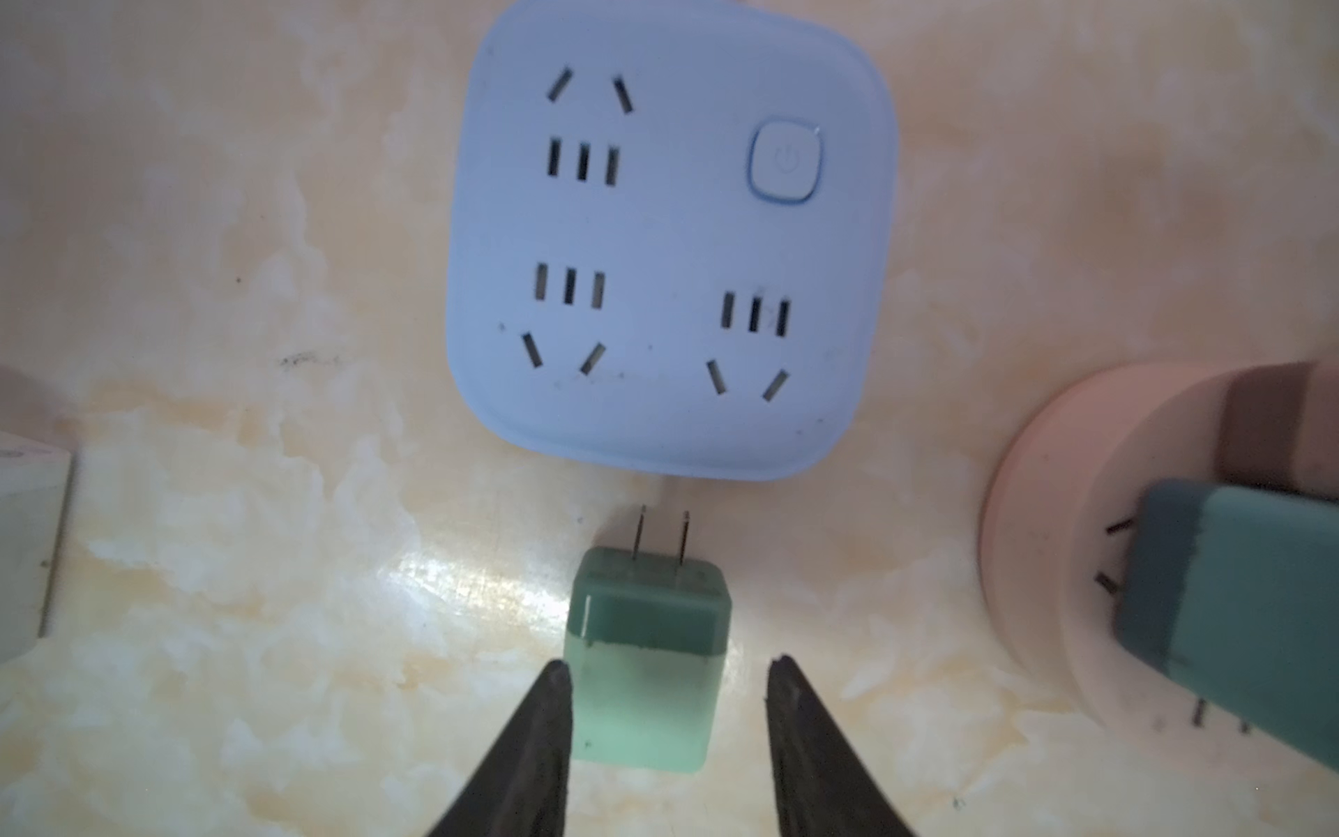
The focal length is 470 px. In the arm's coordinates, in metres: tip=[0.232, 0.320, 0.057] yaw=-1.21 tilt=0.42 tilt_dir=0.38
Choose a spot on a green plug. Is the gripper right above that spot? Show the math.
Green plug: at (644, 630)
Going straight down, the gripper lands at: (661, 635)
Gap right in the image: about -0.004 m
Gap up in the image: about 0.001 m
Image right, in the arm's axes = (cos(yaw), sin(yaw)) = (cos(-1.21), sin(-1.21)) = (0.353, -0.936)
Image up, in the arm's axes = (-sin(yaw), cos(yaw)) = (0.936, 0.353)
Move = gap right * image right + gap up * image up = -0.004 * (0.353, -0.936) + 0.001 * (0.936, 0.353) = (0.000, 0.004) m
Target = tip + move = (0.232, 0.320) + (0.000, 0.004) = (0.232, 0.324) m
Length of the move = sqrt(0.000^2 + 0.004^2) = 0.004 m
Lined up (within 0.02 m)? 0.004 < 0.02, so yes
